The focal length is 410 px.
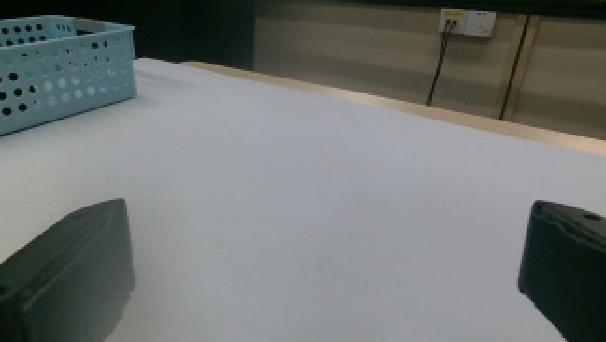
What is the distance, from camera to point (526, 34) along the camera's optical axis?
1.31m

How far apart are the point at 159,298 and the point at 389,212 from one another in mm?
162

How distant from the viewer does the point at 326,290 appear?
218 millimetres

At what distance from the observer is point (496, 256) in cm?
24.6

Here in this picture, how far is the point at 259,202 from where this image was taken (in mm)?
295

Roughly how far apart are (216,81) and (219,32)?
815 millimetres

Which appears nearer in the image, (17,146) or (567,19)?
(17,146)

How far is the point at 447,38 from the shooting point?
4.665 feet

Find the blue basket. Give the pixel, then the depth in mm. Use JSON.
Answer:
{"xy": [14, 83], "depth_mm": 386}

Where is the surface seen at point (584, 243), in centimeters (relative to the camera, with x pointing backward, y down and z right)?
(-7.4, 1.3, 5.1)

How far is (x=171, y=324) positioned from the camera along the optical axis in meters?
0.20

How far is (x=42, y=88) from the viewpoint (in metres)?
0.41

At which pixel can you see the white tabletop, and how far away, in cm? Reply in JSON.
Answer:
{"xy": [311, 195], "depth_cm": 30.5}

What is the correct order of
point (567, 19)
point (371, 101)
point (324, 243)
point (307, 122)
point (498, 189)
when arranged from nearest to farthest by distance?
point (324, 243) → point (498, 189) → point (307, 122) → point (371, 101) → point (567, 19)

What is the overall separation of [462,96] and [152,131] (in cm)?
130.8

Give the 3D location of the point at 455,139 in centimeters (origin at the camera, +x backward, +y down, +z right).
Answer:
(-40.1, -3.0, 14.7)

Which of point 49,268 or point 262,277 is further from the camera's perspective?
point 262,277

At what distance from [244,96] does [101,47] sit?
0.17 m

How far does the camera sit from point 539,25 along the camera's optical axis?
1.28 meters
